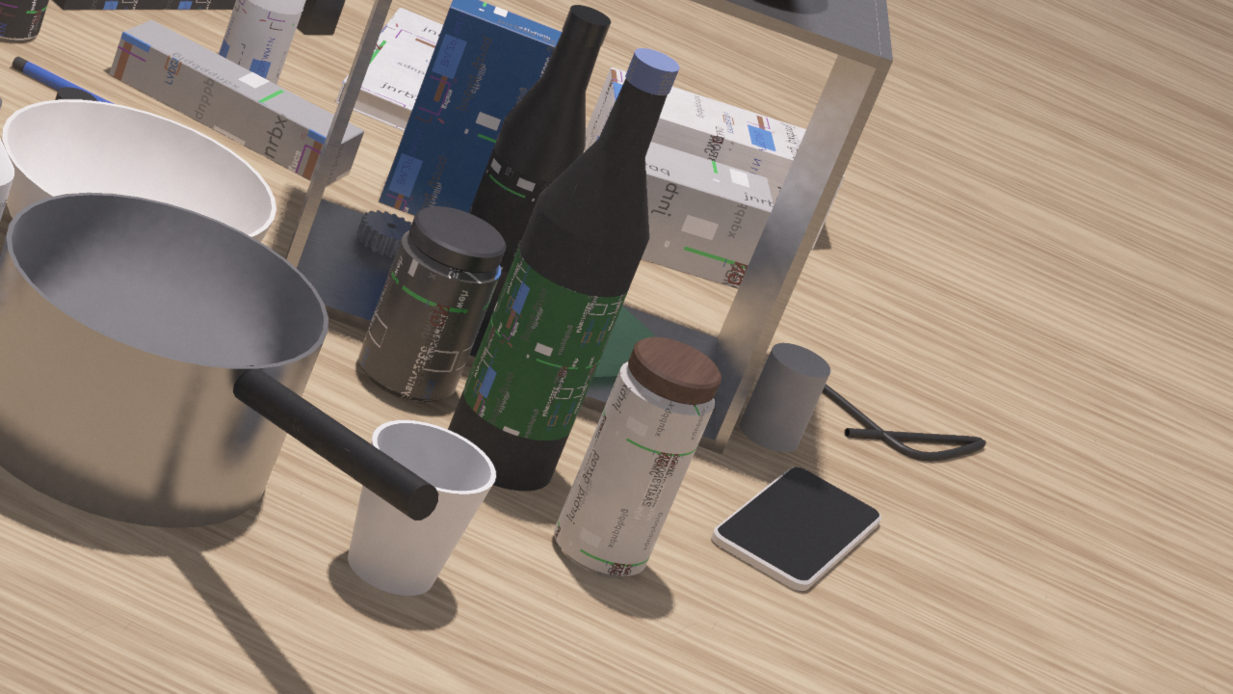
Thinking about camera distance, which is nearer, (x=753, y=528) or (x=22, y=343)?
(x=22, y=343)

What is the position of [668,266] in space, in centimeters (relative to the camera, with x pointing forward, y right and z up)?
(251.1, 4.0, 6.2)

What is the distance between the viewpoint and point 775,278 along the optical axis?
224.5 cm

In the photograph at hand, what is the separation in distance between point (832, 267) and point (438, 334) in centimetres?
57.2

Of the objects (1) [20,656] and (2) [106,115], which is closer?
(1) [20,656]

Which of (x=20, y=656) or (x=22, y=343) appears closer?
(x=20, y=656)

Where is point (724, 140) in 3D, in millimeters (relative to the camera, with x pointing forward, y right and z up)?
(2596, 87, 166)

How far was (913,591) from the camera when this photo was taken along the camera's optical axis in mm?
2191

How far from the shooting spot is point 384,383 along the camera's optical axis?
2.161 meters

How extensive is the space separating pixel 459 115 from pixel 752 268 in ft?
0.807

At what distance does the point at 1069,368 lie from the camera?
2624 mm

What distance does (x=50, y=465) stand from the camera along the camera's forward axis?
1897 mm

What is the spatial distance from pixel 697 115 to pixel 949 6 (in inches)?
31.30

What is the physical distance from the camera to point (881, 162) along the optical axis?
2879 millimetres

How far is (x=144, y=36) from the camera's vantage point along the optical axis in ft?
8.011

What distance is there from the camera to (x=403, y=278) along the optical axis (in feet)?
7.012

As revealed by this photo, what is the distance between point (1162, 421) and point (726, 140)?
1.365ft

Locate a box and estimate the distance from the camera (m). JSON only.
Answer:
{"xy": [230, 99], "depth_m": 2.419}
